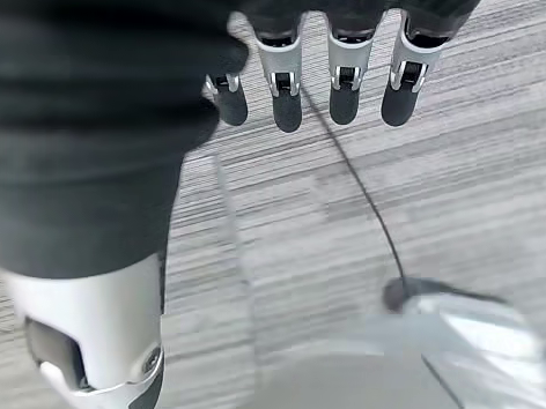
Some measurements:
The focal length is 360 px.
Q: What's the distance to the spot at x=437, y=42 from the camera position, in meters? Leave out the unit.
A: 0.121
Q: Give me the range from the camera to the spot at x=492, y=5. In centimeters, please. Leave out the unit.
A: 58.2
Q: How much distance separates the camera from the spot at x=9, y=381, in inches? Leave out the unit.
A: 25.1
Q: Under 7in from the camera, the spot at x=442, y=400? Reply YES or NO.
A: NO
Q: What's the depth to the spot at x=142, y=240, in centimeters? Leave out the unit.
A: 7.5
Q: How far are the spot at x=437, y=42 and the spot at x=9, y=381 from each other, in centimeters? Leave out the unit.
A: 80.9
